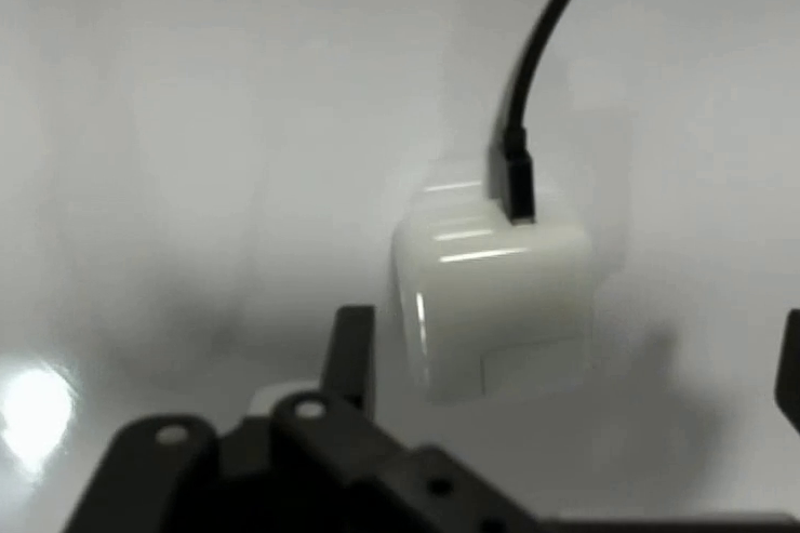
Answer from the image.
The real width of the white plug block at column 492, row 272 is roughly 4.5 centimetres.
Relative to the camera, the white plug block at column 492, row 272 sits at a depth of 18.0 centimetres.
